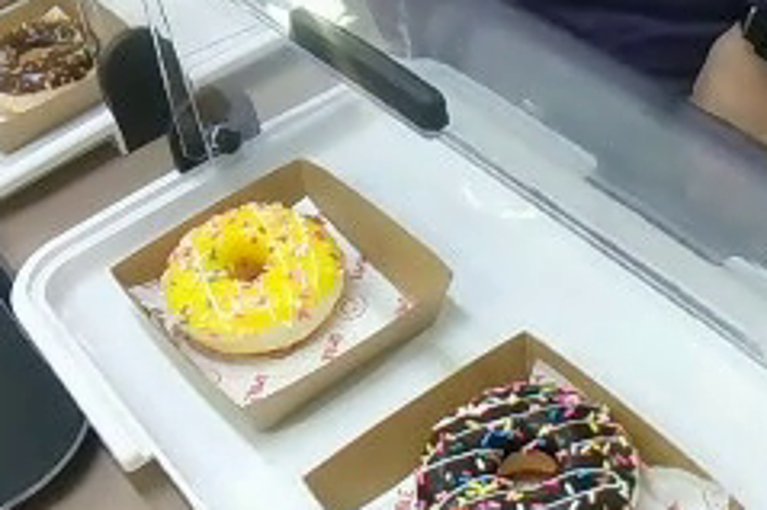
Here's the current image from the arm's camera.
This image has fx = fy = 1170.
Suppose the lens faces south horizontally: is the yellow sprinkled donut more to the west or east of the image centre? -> east
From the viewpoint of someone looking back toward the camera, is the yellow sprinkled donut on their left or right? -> right
